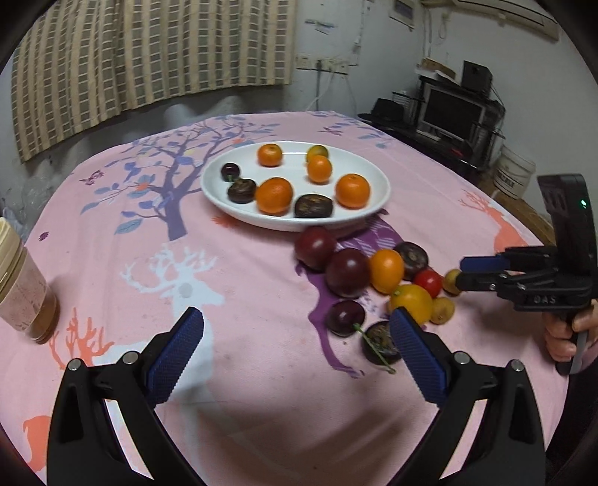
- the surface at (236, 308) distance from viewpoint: 17.8 cm
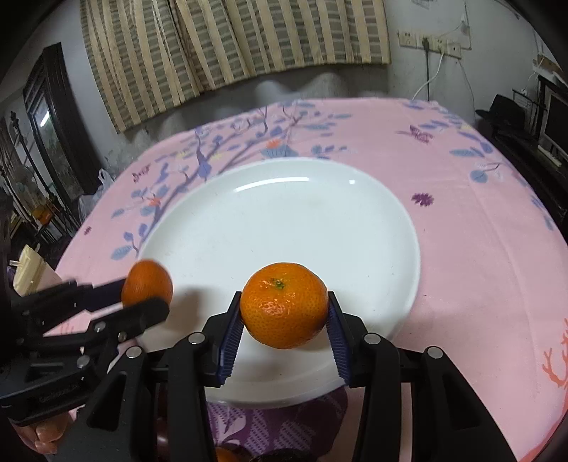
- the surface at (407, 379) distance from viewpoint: 6.1 cm
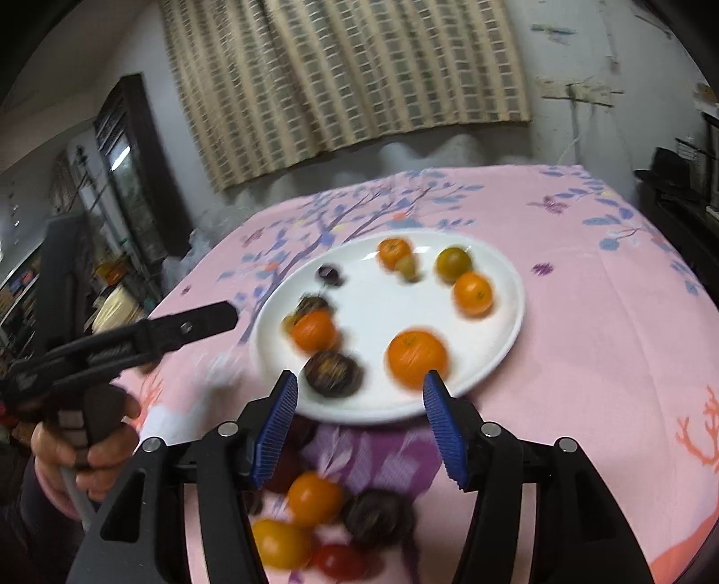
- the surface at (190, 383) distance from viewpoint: 27.7 cm
